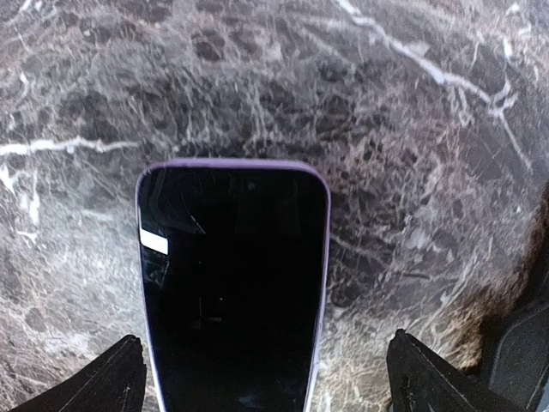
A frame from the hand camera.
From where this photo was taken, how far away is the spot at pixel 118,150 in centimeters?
12.0
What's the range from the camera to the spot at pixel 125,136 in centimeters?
11.9
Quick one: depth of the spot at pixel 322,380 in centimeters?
13.3
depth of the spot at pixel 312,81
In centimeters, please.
12.0
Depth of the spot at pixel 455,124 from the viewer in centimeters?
12.5
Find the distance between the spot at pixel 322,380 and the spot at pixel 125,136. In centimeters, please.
15.3
